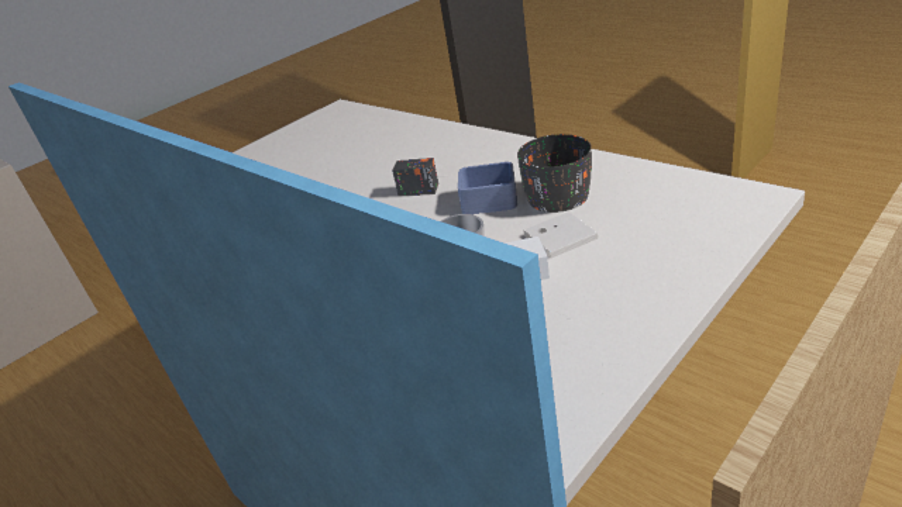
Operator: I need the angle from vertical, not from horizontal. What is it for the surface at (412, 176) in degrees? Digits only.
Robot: 1
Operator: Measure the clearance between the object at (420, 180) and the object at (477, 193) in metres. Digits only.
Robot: 0.06
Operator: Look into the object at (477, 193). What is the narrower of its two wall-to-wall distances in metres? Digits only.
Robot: 0.08
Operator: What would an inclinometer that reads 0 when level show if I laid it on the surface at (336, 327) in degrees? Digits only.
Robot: 90
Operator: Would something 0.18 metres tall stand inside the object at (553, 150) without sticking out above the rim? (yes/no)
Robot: No.
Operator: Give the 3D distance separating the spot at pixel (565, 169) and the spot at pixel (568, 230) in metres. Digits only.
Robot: 0.10
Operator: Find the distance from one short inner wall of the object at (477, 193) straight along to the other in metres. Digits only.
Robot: 0.09
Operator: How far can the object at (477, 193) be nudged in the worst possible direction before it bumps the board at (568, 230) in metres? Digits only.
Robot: 0.09
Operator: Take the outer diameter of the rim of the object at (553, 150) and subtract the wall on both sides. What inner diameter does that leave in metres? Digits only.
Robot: 0.12
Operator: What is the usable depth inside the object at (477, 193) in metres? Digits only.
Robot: 0.05
